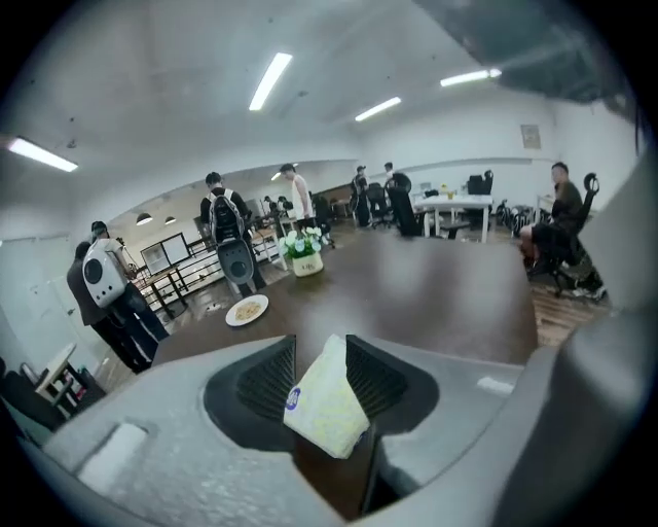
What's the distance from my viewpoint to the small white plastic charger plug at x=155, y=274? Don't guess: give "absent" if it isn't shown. absent
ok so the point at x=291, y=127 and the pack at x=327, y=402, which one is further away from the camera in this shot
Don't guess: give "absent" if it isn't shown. The point at x=291, y=127.
